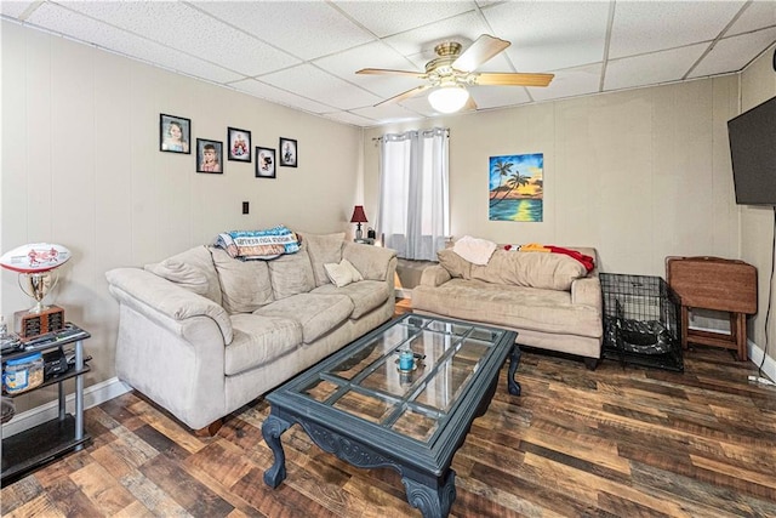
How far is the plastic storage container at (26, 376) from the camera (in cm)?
181.2
